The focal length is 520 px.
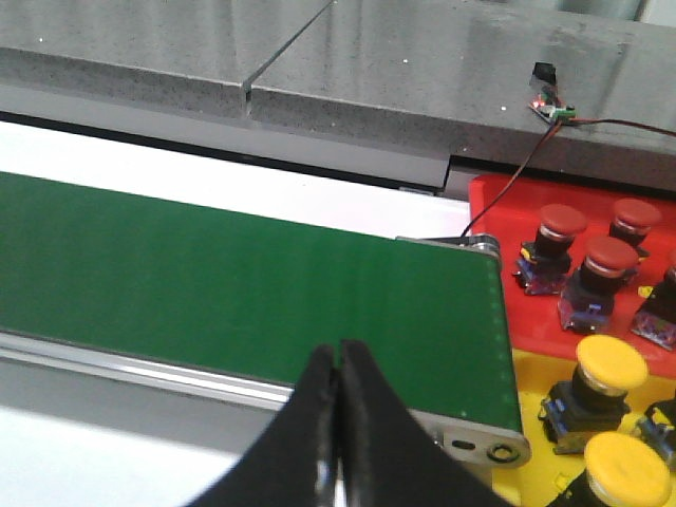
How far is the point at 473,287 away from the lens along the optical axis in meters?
0.351

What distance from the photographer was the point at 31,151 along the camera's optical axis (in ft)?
1.917

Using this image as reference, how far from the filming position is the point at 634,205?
1.437 ft

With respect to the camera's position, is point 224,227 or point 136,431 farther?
point 224,227

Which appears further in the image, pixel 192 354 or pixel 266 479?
pixel 192 354

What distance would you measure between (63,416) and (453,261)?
10.79 inches

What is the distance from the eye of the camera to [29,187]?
0.401 m

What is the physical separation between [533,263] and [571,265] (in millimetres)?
72

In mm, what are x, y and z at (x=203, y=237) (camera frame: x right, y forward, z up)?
(-93, 369, 3)

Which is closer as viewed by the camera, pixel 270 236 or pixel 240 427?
pixel 240 427

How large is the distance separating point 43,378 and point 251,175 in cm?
30.4

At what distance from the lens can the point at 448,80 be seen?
605mm

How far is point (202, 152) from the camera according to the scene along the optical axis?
24.27 inches

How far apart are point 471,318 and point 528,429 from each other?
0.087 m

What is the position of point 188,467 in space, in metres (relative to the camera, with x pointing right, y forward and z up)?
(-0.085, 0.307, -0.132)

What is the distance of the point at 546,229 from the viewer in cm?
41.9

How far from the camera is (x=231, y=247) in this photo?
1.189ft
